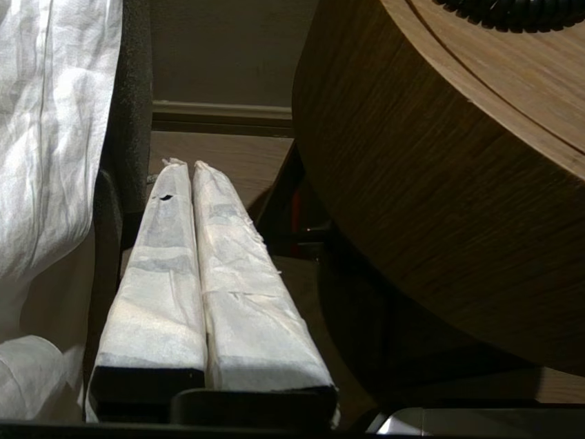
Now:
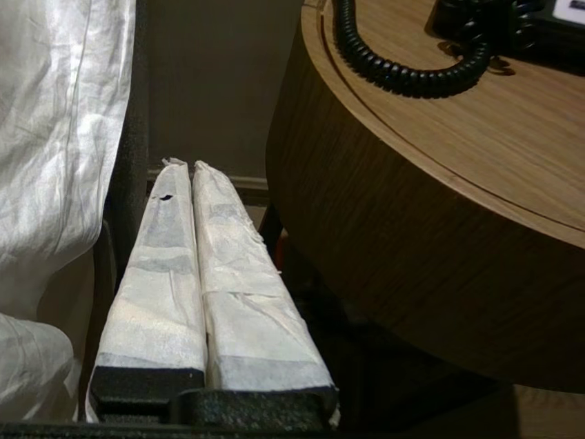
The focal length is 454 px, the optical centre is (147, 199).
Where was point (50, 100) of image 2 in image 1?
[11, 56]
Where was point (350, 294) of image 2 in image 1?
[395, 275]
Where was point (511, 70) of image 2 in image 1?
out of view
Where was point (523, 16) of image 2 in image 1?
out of view
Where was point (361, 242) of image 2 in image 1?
[419, 223]
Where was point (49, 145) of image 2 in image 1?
[15, 120]
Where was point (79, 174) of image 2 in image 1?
[59, 153]
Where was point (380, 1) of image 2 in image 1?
out of view
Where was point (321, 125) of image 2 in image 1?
[376, 73]
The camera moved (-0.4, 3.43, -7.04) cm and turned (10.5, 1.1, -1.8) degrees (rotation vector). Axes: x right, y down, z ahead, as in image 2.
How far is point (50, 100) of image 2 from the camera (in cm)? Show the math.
Same point in image 1: (11, 56)
Lens distortion: small
With the camera's turn undone = (11, 56) rotated by (-10.5, -1.1, 1.8) degrees = (10, 139)
Parallax in x = 10 - 50 = -40 px
Pixels from centre = 10 - 147 = -137 px
Depth = (focal length * move right - pixels from centre * move ahead) / parallax = (454 * (-0.4) - (-137) * (-7.04)) / (-40) = (-181.6 - 964.48) / (-40) = -1146.08 / (-40) = 28.7 cm
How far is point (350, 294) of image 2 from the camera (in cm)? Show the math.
Same point in image 1: (395, 275)
Lens distortion: small
With the camera's turn undone = (395, 275) rotated by (-10.5, -1.1, 1.8) degrees = (392, 371)
Parallax in y = 371 - 294 = 77 px
Pixels from centre = 371 - 199 = 172 px
Depth = (focal length * move down - pixels from centre * move ahead) / parallax = (454 * 3.43 - 172 * (-7.04)) / 77 = (1557.22 - (-1210.88)) / 77 = 2768.1 / 77 = 35.9 cm
